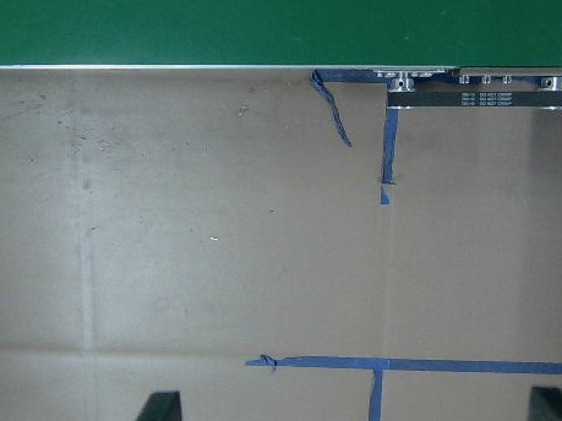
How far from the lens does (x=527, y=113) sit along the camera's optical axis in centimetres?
44.0

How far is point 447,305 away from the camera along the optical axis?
1.553ft

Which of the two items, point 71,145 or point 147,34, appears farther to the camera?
point 71,145

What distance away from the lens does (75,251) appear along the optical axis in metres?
0.486

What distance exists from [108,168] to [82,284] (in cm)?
10.3

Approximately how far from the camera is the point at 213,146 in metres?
0.462

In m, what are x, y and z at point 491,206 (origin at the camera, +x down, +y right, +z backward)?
(-0.003, 0.171, -0.455)

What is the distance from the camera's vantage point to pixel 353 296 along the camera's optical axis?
1.567ft

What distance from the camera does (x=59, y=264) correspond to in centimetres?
48.9

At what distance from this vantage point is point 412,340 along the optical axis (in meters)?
0.481

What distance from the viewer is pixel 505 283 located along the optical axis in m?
0.467

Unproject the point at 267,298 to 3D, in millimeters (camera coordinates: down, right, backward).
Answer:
(74, -11, -483)

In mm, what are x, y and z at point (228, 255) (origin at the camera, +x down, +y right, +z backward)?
(37, -44, -478)

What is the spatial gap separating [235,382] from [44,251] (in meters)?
0.196

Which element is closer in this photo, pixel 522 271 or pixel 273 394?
pixel 522 271

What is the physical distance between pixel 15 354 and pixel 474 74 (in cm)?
43.9

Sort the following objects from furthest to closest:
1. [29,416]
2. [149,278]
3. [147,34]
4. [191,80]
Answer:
[29,416], [149,278], [191,80], [147,34]

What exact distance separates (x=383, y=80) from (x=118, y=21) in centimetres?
20.0

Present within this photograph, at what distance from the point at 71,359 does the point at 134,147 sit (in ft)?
0.636

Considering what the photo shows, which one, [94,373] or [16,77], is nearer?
[16,77]

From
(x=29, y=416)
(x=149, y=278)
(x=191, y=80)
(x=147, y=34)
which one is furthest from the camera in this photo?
(x=29, y=416)

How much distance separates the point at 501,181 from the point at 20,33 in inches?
14.56

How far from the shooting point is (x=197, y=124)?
0.459 meters
